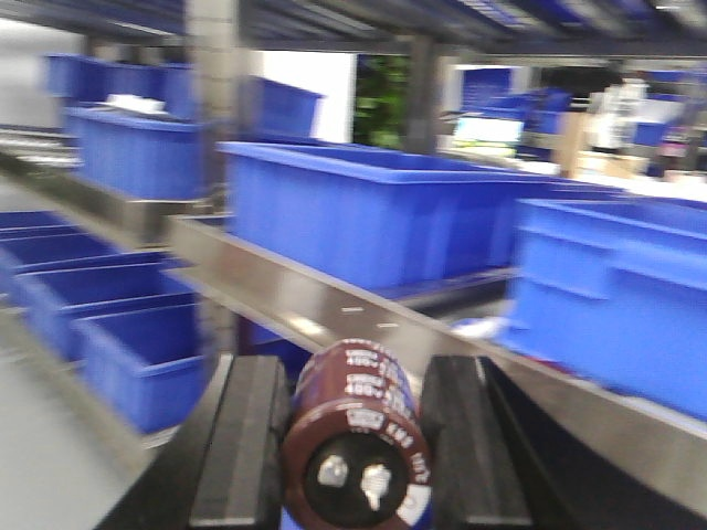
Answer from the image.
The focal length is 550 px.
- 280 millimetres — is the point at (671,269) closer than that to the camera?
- no
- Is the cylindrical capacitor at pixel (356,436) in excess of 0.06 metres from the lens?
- yes
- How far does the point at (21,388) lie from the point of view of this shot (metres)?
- 1.825 metres
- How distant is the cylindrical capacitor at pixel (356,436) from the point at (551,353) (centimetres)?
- 48.9 centimetres
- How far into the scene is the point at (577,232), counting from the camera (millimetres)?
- 515 millimetres
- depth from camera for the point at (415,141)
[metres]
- 1.417 metres
